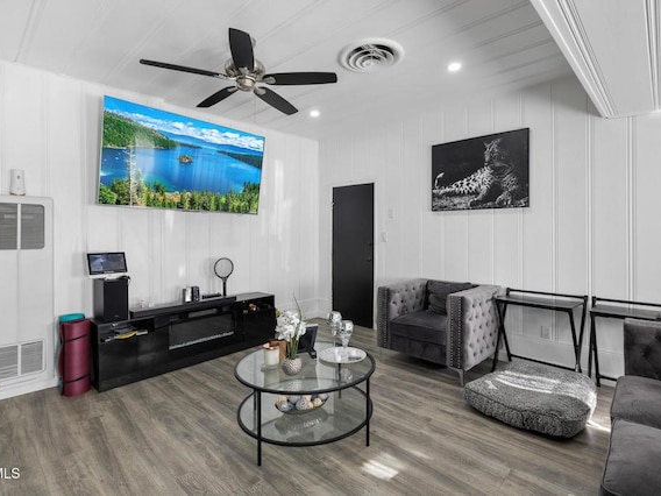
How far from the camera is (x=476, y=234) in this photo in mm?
3901

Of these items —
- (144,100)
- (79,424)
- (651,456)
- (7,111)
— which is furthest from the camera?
(144,100)

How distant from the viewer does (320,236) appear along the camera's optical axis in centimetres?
574

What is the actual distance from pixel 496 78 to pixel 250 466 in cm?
370

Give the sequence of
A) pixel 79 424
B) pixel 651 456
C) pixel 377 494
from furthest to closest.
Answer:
pixel 79 424 → pixel 377 494 → pixel 651 456

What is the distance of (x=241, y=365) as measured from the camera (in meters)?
2.43

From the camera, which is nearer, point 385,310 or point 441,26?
point 441,26

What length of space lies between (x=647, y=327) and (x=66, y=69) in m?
4.94

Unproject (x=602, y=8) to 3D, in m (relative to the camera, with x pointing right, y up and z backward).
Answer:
(1.22, 1.07, -1.54)

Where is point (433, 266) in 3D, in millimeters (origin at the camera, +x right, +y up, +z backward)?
(1266, -221, -4295)

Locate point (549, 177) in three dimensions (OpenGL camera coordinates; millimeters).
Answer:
(2161, 692, -3413)

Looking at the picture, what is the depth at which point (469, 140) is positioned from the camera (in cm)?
391

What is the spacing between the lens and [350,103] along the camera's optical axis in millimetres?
3991

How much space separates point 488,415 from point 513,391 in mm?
262

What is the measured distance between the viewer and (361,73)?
3250 mm

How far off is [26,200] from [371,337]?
3.81 meters

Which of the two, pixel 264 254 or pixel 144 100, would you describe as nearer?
pixel 144 100

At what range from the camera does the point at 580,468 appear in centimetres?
197

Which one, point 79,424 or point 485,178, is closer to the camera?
point 79,424

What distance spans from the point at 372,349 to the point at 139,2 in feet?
12.2

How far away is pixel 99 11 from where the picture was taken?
2.42 m

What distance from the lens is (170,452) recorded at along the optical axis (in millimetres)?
2224

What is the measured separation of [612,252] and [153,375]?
173 inches
